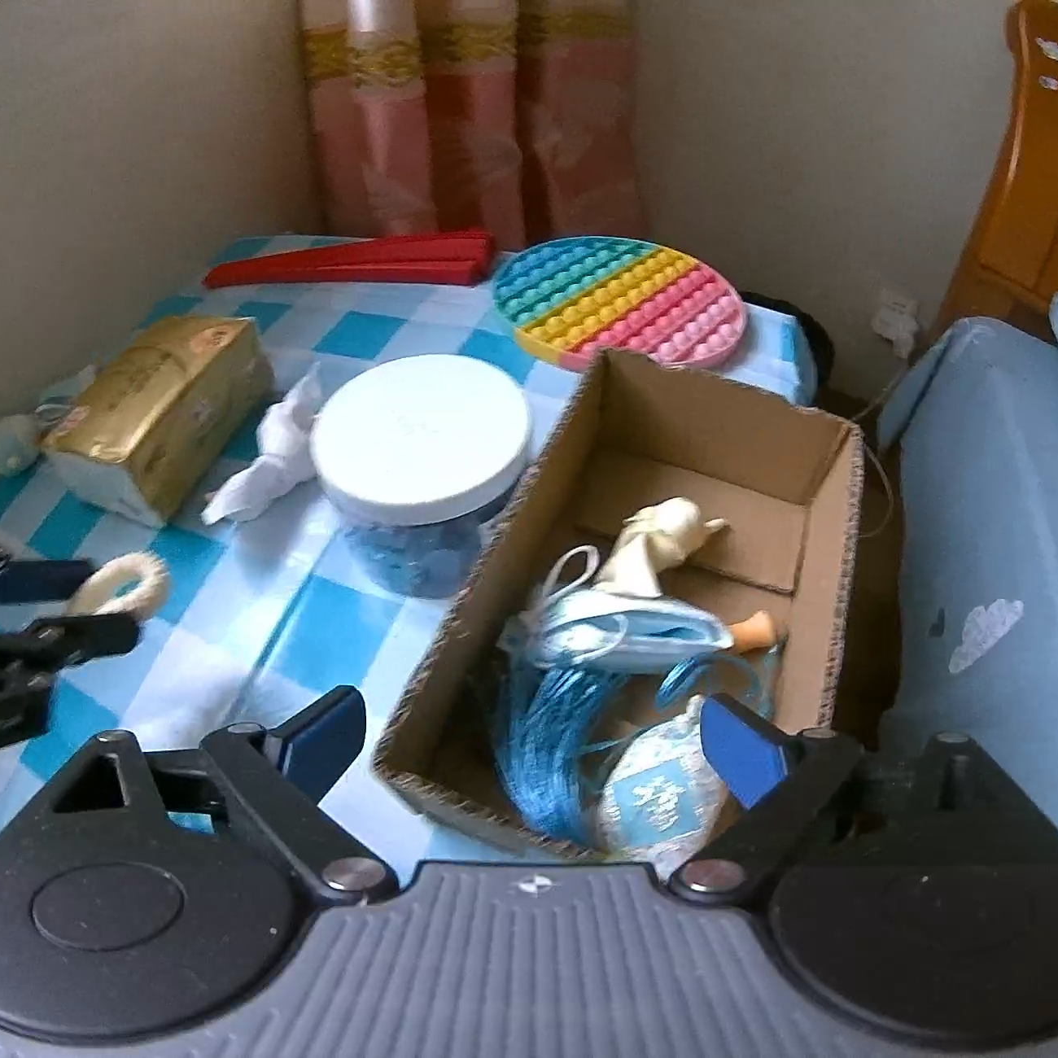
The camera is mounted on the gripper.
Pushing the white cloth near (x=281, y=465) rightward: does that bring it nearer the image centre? yes
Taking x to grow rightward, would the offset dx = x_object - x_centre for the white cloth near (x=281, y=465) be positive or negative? negative
